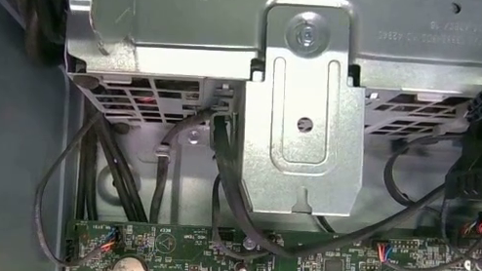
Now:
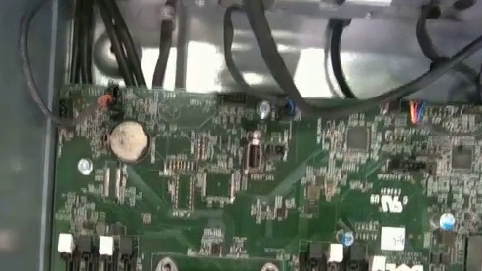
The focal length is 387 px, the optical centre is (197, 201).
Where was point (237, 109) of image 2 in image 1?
[226, 243]
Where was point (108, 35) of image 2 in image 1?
[111, 171]
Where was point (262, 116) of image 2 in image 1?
[249, 249]
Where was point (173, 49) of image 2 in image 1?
[168, 181]
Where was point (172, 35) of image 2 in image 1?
[168, 169]
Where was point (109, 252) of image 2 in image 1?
out of view
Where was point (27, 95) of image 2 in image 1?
[40, 248]
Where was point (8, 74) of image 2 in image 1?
[24, 245]
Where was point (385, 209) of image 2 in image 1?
out of view
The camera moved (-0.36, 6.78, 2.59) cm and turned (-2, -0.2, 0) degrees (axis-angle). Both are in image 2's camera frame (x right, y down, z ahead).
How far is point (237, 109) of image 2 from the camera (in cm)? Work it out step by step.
Same point in image 1: (226, 243)
Lens distortion: small
Corrected for the turn = (226, 243) rotated by (2, 0.2, 0) degrees = (227, 229)
Parallax in y = 229 − 109 = 120 px
Pixels from centre = 229 − 201 = 28 px
Depth = (focal length × move down − pixels from centre × move ahead) / parallax = (387 × 6.78 − 28 × 2.59) / 120 = (2623.86 − 72.52) / 120 = 2551.34 / 120 = 21.3 cm
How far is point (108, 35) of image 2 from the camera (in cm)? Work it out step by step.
Same point in image 1: (111, 171)
Lens distortion: small
Corrected for the turn = (111, 171) rotated by (2, 0.2, 0) degrees = (112, 157)
Parallax in y = 157 − 35 = 122 px
Pixels from centre = 157 − 201 = -44 px
Depth = (focal length × move down − pixels from centre × move ahead) / parallax = (387 × 6.78 − (-44) × 2.59) / 122 = (2623.86 − (-113.96)) / 122 = 2737.82 / 122 = 22.4 cm
